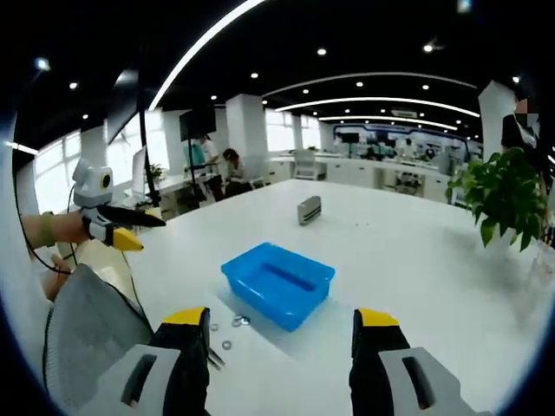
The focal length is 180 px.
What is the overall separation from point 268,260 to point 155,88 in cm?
407.9

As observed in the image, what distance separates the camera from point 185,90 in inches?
111.66

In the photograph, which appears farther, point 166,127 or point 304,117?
point 304,117

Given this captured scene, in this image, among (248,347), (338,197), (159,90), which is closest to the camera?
(248,347)

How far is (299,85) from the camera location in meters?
3.236

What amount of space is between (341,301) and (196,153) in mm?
1960

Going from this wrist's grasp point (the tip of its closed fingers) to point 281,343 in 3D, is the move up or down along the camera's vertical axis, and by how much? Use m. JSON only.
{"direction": "down", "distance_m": 0.108}

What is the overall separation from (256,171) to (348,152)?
3.696 metres

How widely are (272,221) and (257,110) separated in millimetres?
4174

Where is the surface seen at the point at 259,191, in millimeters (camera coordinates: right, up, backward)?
(-117, 182, -1051)

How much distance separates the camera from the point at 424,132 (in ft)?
12.143

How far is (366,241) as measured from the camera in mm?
454

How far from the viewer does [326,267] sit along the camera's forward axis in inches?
11.35

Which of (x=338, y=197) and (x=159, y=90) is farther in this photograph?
(x=159, y=90)

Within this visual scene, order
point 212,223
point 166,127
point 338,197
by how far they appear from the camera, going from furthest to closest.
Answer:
point 166,127, point 338,197, point 212,223

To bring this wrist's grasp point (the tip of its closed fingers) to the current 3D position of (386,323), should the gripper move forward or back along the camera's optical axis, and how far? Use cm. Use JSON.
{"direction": "back", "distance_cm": 2.3}

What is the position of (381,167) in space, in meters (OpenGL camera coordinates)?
(1.535, 0.830, -2.385)

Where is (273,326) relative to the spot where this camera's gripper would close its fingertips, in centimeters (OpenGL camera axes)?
(-1.3, -9.5, -12.0)

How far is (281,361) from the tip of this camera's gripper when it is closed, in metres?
0.135

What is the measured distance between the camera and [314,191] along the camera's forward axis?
38.69 inches

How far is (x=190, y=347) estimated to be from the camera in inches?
3.34

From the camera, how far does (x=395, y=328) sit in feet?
0.310

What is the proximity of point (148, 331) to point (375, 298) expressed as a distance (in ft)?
1.335

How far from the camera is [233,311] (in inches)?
10.82

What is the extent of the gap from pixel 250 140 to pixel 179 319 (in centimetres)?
425.9

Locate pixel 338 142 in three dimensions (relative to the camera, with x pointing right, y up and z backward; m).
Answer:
(1.869, 2.540, -5.220)

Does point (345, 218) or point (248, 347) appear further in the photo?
point (345, 218)
